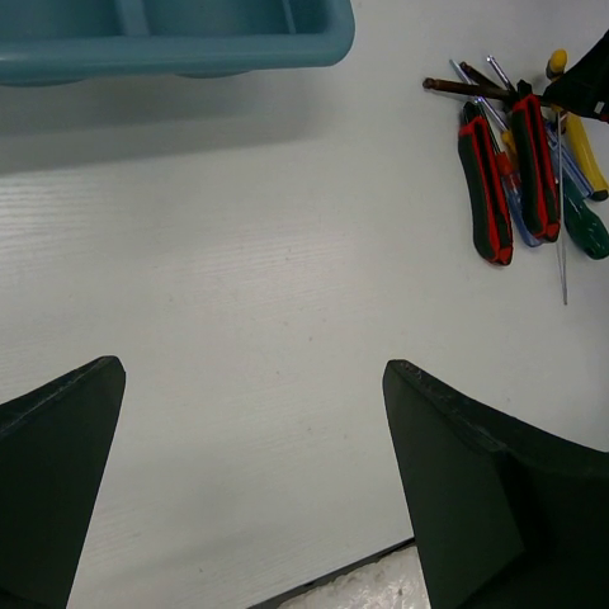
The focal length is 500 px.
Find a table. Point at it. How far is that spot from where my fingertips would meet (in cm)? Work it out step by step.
Where the fingertips would meet: at (253, 368), depth ≈ 14.9 cm
Table: at (251, 254), depth ≈ 38.7 cm
Forward = object depth - fingertip depth = 38.7 - 14.9 = 23.8 cm
Right of the fingertips ≈ -1.0 cm
Down from the fingertips ≈ -6.2 cm
Total distance = √(forward² + right² + down²) = √(23.8² + (-1.0)² + (-6.2)²) = 24.6 cm
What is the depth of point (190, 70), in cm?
29.3
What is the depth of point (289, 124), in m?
0.405
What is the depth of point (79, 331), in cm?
33.5
